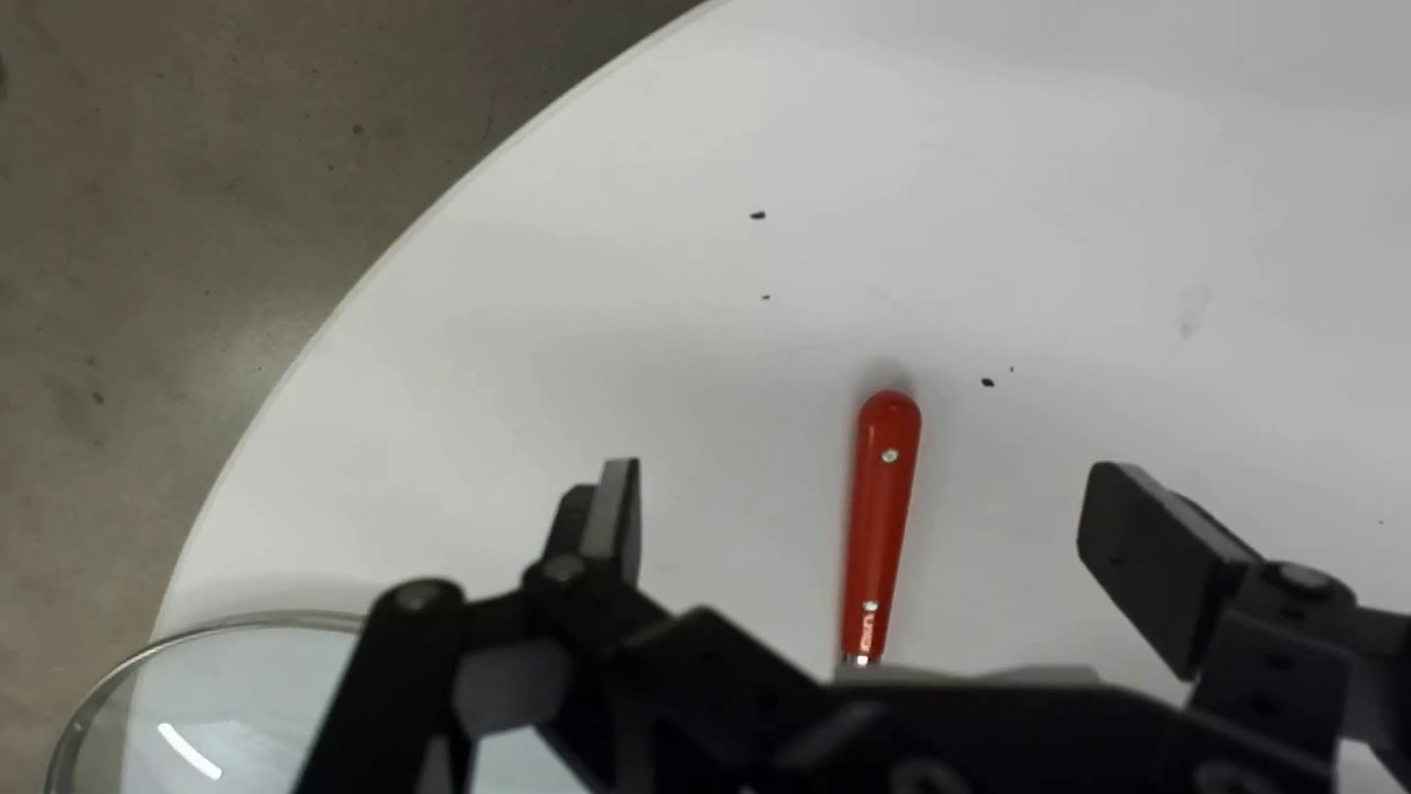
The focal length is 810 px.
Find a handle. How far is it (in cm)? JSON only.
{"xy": [889, 417], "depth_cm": 23.0}
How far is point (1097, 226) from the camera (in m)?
0.217
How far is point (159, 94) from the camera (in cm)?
94.7
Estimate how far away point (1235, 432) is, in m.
0.232
